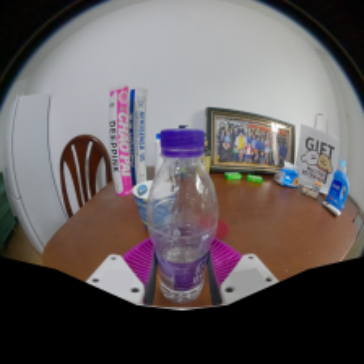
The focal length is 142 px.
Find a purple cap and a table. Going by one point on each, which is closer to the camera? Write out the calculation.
Purple cap: pixel (181, 143), depth ≈ 8.5 cm
Table: pixel (276, 220), depth ≈ 35.2 cm
Compare the depths: 8.5 < 35.2
Closer to the camera: purple cap
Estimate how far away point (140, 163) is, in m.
0.530
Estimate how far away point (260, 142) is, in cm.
69.9
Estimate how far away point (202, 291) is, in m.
0.178
